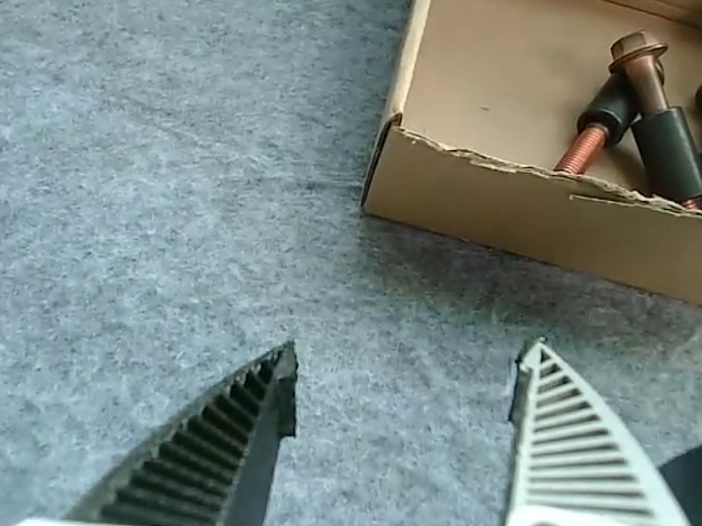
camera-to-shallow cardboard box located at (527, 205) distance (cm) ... 18.1
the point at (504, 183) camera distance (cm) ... 17.3
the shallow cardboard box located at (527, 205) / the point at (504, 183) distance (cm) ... 1.4
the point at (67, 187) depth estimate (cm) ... 19.8
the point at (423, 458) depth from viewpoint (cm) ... 17.5
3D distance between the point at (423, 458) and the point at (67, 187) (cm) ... 14.6
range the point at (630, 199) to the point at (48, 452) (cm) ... 17.6
